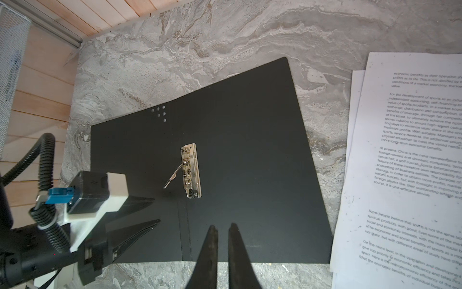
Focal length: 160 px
Question: What lateral correction lines the TCP up with the metal clip seen at (191,181)? A rough figure will do.
Answer: 0.05 metres left

Question: Could you estimate how far the metal clip seen at (191,181) is from the camera? A rough figure will do.
Answer: 0.32 metres

